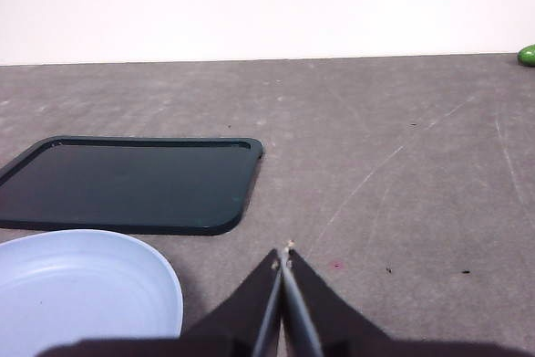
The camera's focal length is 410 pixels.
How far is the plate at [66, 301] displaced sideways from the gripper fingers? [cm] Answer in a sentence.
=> With respect to the gripper tips, the lateral displacement of the plate at [66, 301] is 15 centimeters left.
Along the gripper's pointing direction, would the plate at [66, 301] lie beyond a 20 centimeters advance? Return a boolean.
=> false
